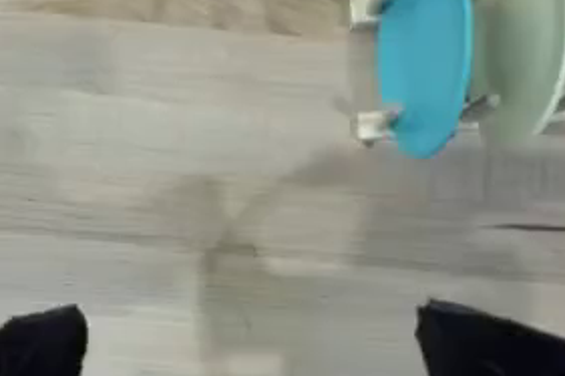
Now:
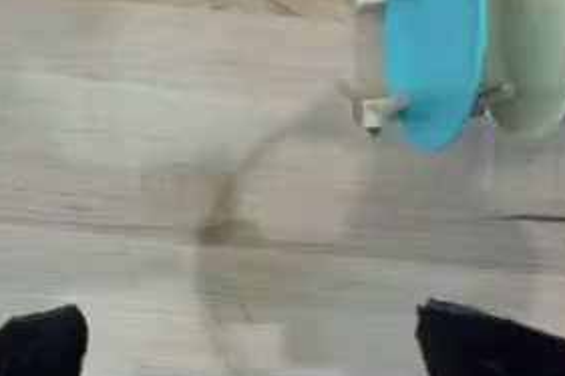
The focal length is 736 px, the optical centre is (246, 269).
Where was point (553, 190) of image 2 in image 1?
[541, 200]
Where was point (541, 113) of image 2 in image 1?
[525, 123]
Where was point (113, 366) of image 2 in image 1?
[114, 372]
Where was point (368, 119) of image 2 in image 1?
[363, 131]
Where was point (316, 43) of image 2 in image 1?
[313, 60]
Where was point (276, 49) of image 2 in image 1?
[275, 66]
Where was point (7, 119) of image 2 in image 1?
[16, 132]
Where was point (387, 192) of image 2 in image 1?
[381, 202]
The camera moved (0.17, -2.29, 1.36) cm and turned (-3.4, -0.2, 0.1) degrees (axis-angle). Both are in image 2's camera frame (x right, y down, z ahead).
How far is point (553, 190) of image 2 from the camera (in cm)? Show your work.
Same point in image 1: (541, 200)
Lens distortion: small
Corrected for the turn = (541, 200) rotated by (3.4, 0.2, -0.1) degrees = (546, 155)
Parallax in y = 155 − 190 = -35 px
Pixels from centre = 155 − 269 = -114 px
Depth = (focal length × move down − pixels from centre × move ahead) ÷ parallax = (736 × (-2.29) − (-114) × 1.36) ÷ (-35) = (-1685.44 − (-155.04)) ÷ (-35) = -1530.4 ÷ (-35) = 43.7 cm
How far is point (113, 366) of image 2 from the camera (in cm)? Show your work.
Same point in image 1: (114, 372)
Lens distortion: small
Corrected for the turn = (114, 372) rotated by (3.4, 0.2, -0.1) degrees = (118, 328)
Parallax in y = 328 − 366 = -38 px
Pixels from centre = 328 − 269 = 59 px
Depth = (focal length × move down − pixels from centre × move ahead) ÷ parallax = (736 × (-2.29) − 59 × 1.36) ÷ (-38) = (-1685.44 − 80.24) ÷ (-38) = -1765.68 ÷ (-38) = 46.5 cm
